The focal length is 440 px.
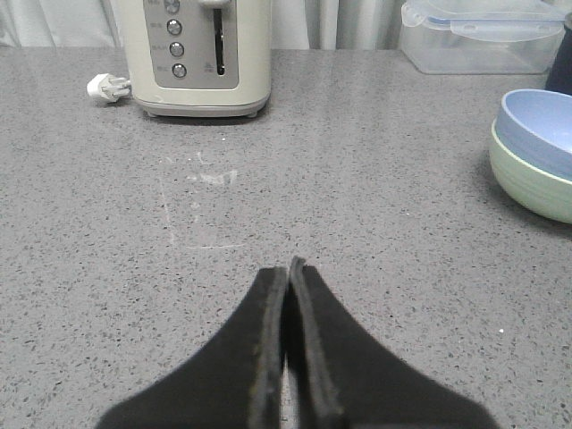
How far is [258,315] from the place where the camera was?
9.2 centimetres

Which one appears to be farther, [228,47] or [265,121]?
[265,121]

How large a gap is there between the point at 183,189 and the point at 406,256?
0.636 ft

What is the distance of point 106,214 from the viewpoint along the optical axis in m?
0.352

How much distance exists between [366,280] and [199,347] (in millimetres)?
120

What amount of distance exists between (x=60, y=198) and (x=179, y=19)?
0.190 m

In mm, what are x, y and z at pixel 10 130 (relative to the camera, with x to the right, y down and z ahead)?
(-284, -66, 454)

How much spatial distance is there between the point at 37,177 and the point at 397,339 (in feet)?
1.075

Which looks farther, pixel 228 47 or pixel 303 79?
pixel 303 79

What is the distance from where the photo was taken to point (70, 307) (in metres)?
0.279

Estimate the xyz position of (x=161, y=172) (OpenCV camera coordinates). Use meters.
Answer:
(-0.114, -0.020, 0.401)

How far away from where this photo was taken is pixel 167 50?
42.0 centimetres

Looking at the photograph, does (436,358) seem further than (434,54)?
No

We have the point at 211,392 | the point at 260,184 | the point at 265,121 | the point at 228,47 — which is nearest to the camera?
the point at 211,392

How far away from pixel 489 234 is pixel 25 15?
0.669 m

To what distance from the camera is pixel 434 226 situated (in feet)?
1.160

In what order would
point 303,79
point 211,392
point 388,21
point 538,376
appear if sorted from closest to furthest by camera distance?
point 211,392 < point 538,376 < point 303,79 < point 388,21

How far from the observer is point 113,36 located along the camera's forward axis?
655 millimetres

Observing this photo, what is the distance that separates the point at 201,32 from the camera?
0.411m

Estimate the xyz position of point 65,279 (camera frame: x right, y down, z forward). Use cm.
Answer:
(-14.9, 5.7, 29.8)

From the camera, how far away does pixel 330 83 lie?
58.0 cm

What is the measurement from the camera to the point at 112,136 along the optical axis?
45.1 centimetres

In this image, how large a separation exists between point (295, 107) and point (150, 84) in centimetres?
16.5
